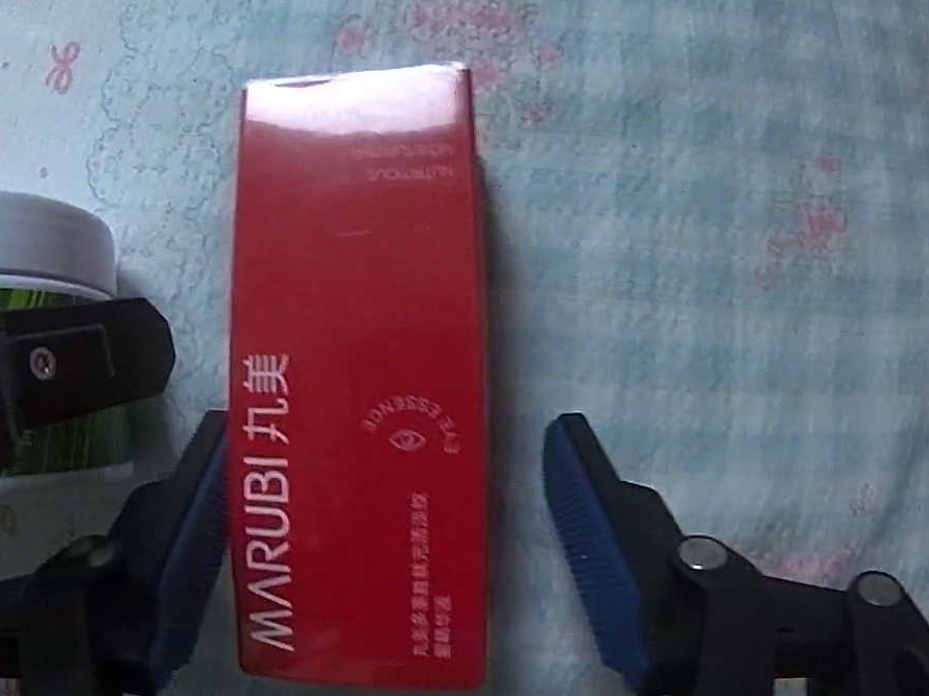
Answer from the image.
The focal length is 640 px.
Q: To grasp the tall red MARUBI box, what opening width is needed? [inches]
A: 1.6
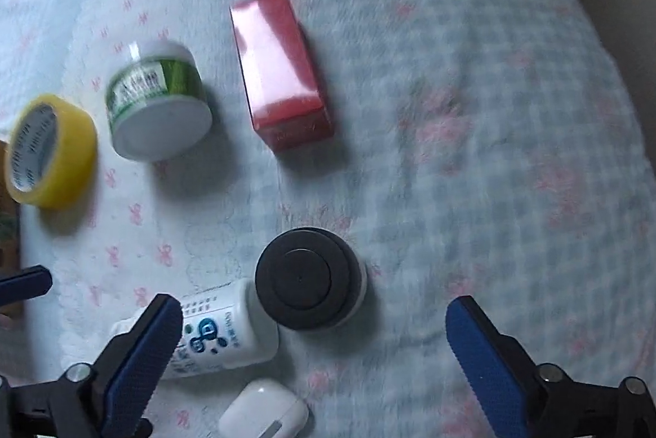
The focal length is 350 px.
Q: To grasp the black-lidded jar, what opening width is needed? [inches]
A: 2.1
